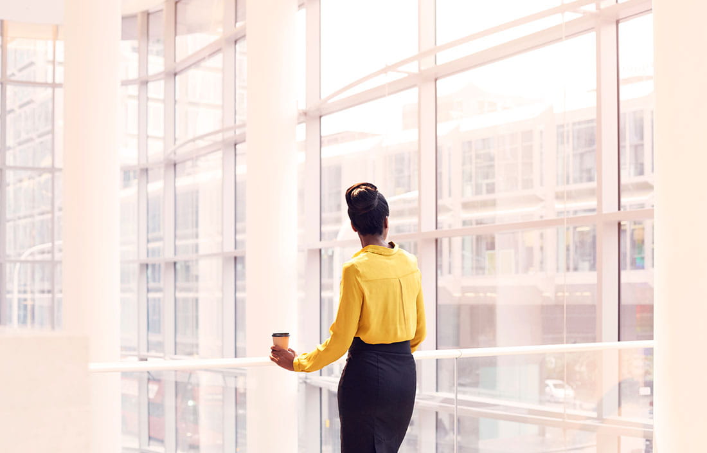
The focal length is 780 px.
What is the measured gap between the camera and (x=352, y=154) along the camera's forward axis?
8.27 m

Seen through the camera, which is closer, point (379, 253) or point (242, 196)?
point (379, 253)

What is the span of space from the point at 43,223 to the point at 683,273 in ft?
40.7

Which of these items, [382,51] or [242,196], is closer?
[382,51]

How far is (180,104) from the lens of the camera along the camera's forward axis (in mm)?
12430

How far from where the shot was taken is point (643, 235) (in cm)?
517

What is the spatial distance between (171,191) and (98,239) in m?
4.50

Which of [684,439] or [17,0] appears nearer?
[684,439]

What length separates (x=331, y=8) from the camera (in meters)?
8.70

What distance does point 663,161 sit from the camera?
236cm

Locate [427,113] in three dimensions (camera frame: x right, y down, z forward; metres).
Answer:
(0.67, -1.02, 7.03)

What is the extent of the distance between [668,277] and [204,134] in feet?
30.8

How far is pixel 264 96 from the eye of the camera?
701cm

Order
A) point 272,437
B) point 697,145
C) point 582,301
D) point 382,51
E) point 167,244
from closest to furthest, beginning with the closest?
point 697,145
point 272,437
point 582,301
point 382,51
point 167,244

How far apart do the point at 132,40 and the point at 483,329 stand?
9.35 metres

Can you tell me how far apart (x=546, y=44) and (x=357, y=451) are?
4.10 m

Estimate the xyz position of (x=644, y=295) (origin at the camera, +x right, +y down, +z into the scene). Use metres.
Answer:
(1.93, 0.45, 5.14)

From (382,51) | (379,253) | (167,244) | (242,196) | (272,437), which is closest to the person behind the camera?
(379,253)

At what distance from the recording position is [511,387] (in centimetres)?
580

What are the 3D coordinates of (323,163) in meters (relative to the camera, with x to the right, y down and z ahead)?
(-0.34, -0.73, 8.91)

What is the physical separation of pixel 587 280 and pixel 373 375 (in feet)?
10.4

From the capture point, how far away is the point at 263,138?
703 centimetres

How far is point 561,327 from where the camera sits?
228 inches
